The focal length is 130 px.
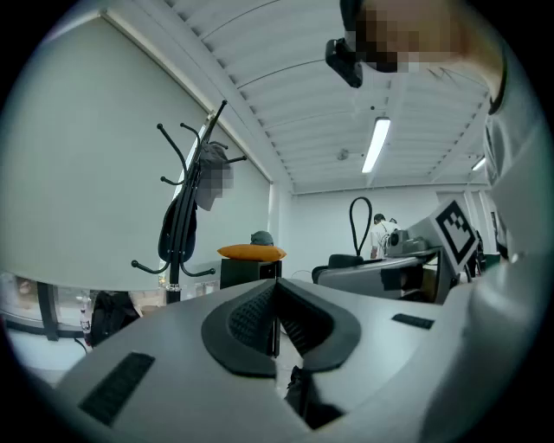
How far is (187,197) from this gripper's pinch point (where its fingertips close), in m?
0.47

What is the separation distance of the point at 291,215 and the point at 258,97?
2.43m

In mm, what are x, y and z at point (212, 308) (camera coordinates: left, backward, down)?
(36, -62, 52)

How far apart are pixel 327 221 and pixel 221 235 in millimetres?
2348

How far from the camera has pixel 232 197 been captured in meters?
1.56

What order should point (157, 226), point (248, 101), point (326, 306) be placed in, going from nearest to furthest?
point (326, 306), point (157, 226), point (248, 101)

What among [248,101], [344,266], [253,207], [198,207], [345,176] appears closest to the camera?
[344,266]

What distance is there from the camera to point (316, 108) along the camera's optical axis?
1350 mm

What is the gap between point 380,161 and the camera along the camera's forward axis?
2009 millimetres

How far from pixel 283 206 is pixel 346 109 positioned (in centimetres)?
198.1

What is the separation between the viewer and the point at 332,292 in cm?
7.8

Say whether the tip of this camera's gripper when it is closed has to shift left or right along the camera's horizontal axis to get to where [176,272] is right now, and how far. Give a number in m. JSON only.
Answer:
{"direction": "left", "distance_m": 0.339}

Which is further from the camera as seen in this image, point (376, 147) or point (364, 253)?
point (364, 253)

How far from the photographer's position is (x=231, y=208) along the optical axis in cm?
154.6

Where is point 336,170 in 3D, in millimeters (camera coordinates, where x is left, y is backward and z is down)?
(-1301, -2556, -1015)

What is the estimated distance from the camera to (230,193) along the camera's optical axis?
153.4cm

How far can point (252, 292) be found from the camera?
0.276ft

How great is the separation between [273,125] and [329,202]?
2.12 m

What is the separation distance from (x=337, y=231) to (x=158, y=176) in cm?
305.6

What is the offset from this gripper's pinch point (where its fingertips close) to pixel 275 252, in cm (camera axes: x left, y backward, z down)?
(0.7, -85.1, 20.4)

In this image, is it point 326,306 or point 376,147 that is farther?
point 376,147

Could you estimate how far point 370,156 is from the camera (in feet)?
5.30

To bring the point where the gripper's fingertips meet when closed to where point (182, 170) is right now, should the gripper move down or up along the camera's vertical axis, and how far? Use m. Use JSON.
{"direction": "up", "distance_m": 0.461}

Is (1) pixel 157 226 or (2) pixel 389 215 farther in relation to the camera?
(2) pixel 389 215

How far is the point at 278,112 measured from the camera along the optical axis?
1.46 meters

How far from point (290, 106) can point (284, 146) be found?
2.393 feet

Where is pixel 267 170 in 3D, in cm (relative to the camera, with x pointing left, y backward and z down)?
(14.1, -233.3, -89.6)
